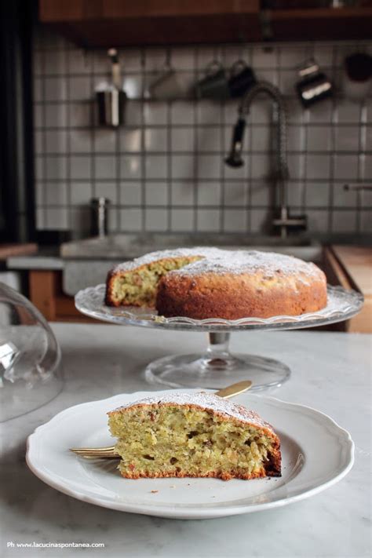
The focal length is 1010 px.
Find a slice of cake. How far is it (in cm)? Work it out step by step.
Position in the image: (193, 438)
Endpoints: (110, 430), (279, 447)
Size in the image = sqrt((279 - 110)^2 + (447 - 430)^2) = 170 px
Actual size ≈ 12.0 cm
Depth = focal length * actual size / size in the image = 1010 * 12.0 / 170 = 71.3 cm
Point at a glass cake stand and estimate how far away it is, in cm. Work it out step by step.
Position in the image: (218, 341)
Endpoints: (77, 308), (357, 312)
Size in the image = sqrt((357 - 77)^2 + (312 - 308)^2) = 280 px
Actual size ≈ 26.9 cm
Depth = focal length * actual size / size in the image = 1010 * 26.9 / 280 = 97.0 cm
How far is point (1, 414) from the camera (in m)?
0.82
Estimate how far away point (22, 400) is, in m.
0.84
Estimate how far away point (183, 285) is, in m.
0.99
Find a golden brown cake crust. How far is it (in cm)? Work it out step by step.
Position in the image: (229, 285)
Endpoints: (107, 280), (325, 286)
Size in the image = sqrt((325 - 107)^2 + (286 - 280)^2) = 218 px
Actual size ≈ 21.5 cm
Depth = focal length * actual size / size in the image = 1010 * 21.5 / 218 = 99.6 cm
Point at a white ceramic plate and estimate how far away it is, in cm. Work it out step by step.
Position in the image: (191, 496)
Endpoints: (29, 465), (351, 463)
Size in the image = sqrt((351 - 29)^2 + (465 - 463)^2) = 322 px
Actual size ≈ 22.2 cm
Depth = focal length * actual size / size in the image = 1010 * 22.2 / 322 = 69.6 cm
